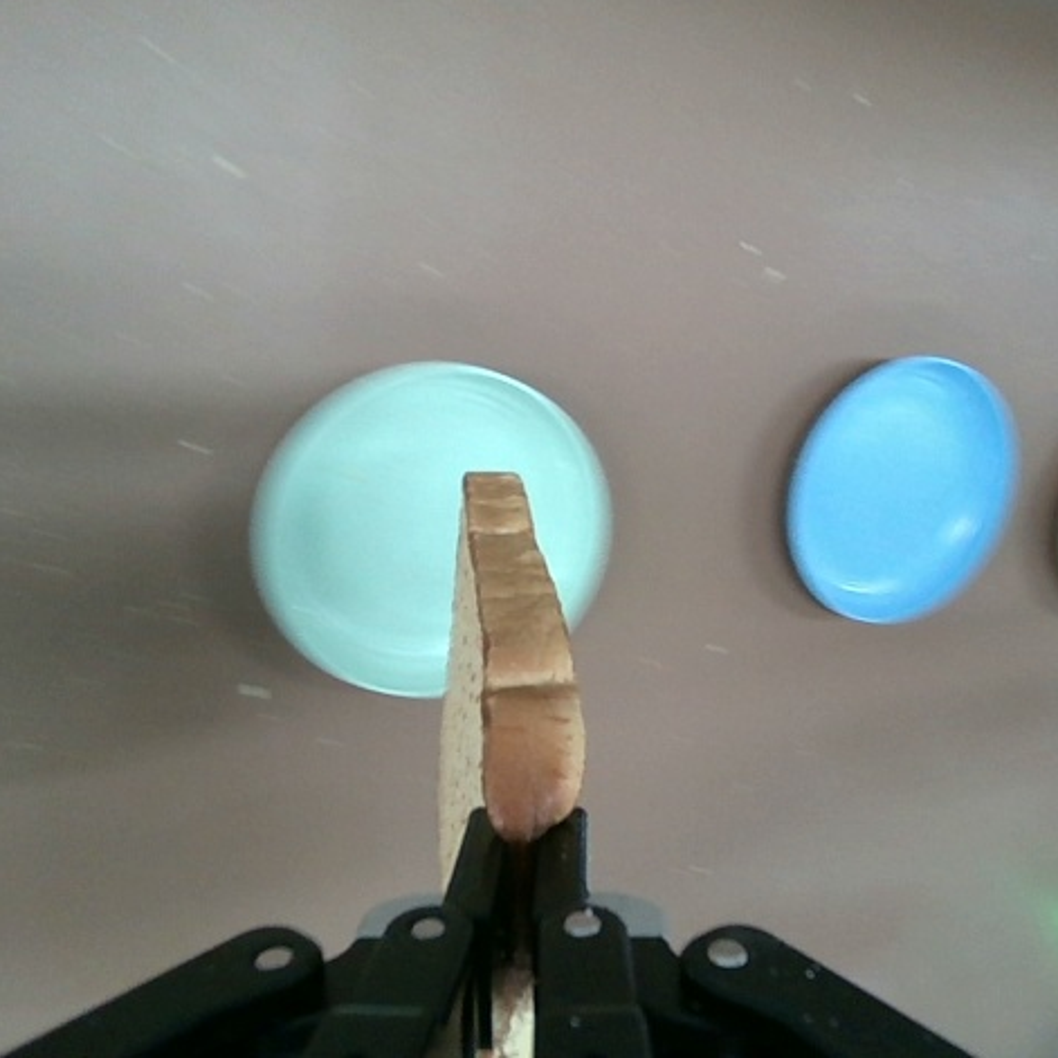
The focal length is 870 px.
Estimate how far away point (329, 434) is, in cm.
48.4
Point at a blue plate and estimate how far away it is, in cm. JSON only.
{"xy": [904, 475], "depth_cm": 64.3}
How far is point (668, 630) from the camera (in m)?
0.610
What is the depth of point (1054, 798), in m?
0.837
